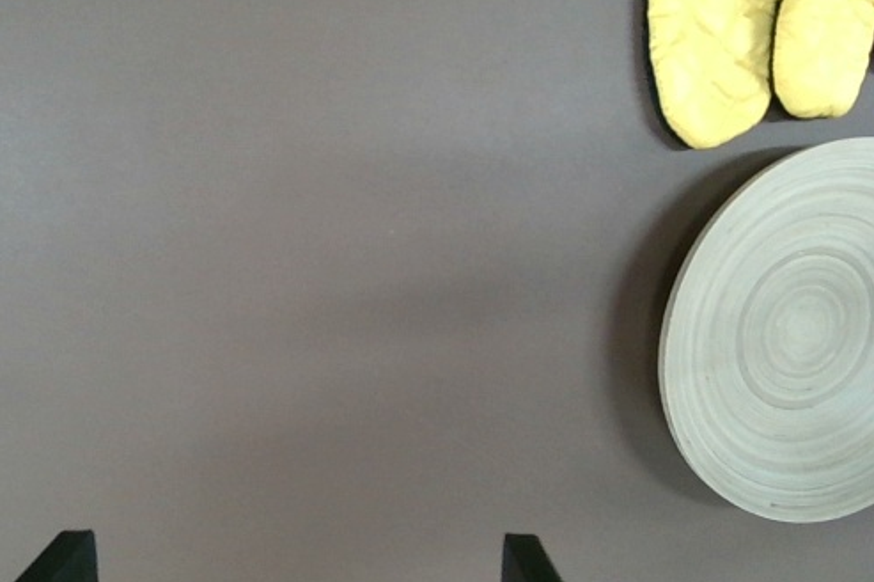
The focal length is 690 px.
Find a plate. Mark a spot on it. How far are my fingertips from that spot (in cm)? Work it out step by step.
Where the fingertips would meet: pixel (299, 574), depth ≈ 16.4 cm
Plate: pixel (784, 320), depth ≈ 54.4 cm
Ahead = object depth - fingertip depth = 54.4 - 16.4 = 38.0 cm
Right of the fingertips ≈ 36.3 cm
Down from the fingertips ≈ -5.8 cm
Total distance = √(ahead² + right² + down²) = √(38.0² + 36.3² + (-5.8)²) = 52.9 cm
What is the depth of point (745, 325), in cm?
53.4
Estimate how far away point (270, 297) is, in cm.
47.4
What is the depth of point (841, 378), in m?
0.565
